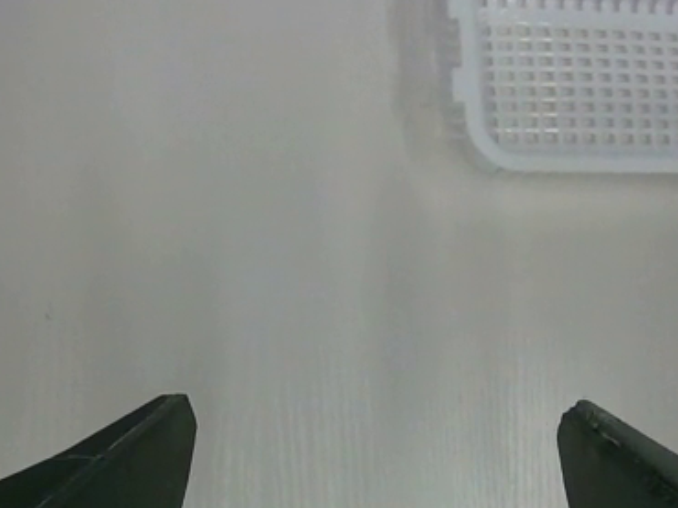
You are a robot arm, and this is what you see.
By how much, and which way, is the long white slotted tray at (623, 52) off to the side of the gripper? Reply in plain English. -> To be in line with the long white slotted tray at (623, 52), the fingertips should slide 12 cm to the right.
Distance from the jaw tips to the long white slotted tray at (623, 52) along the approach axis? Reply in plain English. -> In the gripper's forward direction, the gap from the tips to the long white slotted tray at (623, 52) measures 24 cm.
